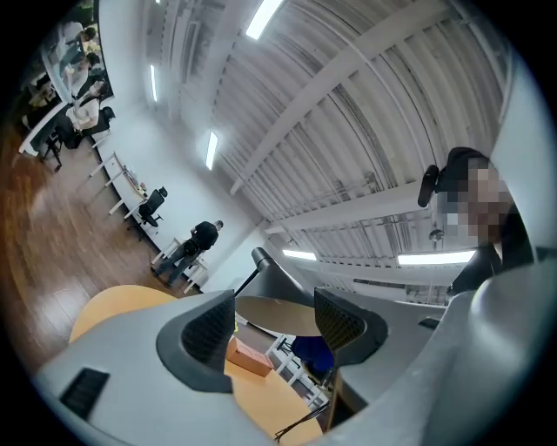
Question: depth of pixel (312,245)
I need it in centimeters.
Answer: 367.9

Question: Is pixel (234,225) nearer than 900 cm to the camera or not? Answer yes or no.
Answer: yes

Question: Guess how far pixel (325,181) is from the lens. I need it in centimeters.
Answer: 207.8

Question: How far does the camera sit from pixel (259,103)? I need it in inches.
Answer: 65.9

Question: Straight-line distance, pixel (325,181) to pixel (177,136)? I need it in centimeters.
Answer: 455.7

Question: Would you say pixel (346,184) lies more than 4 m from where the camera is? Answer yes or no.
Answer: no

